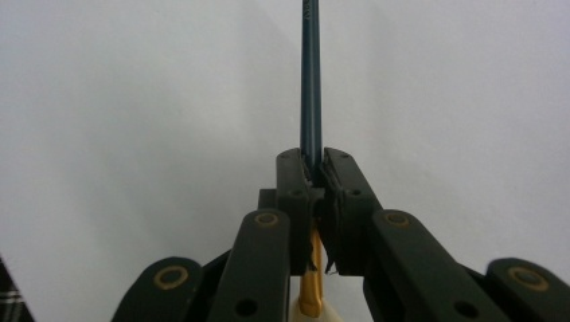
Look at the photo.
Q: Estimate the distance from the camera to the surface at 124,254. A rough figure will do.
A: 160 millimetres
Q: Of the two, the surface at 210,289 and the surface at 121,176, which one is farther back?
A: The surface at 121,176
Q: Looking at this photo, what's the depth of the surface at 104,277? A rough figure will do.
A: 159 millimetres
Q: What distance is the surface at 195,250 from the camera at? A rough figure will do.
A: 159 millimetres
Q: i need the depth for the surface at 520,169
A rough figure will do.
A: 154 millimetres
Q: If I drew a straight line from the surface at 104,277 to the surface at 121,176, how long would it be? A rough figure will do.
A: 56 millimetres
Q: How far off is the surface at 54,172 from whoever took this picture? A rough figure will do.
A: 167 millimetres
